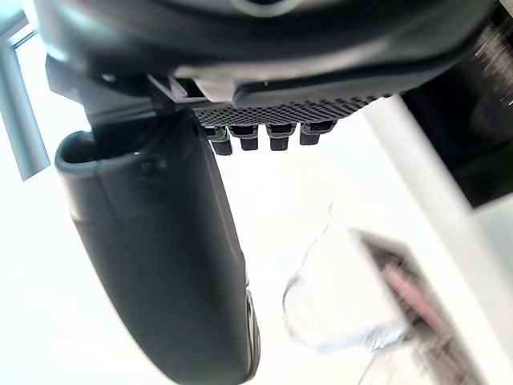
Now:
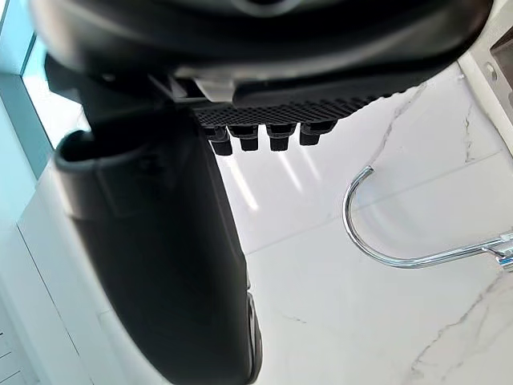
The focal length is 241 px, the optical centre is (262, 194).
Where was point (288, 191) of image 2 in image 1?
hidden
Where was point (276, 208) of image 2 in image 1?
hidden
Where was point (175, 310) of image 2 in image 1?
on the gripper
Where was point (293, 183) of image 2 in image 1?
hidden
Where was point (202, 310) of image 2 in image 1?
on the gripper
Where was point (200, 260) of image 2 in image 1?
on the gripper
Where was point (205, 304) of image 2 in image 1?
on the gripper
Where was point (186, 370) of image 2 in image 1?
on the gripper
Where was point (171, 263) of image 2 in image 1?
on the gripper
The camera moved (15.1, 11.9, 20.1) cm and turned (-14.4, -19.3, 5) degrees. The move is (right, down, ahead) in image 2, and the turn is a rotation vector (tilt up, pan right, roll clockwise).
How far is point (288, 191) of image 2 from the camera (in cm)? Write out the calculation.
In image 1: hidden, so can't triangulate
Depth by eye ≈ 66.6 cm
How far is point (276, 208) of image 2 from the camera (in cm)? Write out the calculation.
In image 1: hidden, so can't triangulate
Depth by eye ≈ 69.2 cm
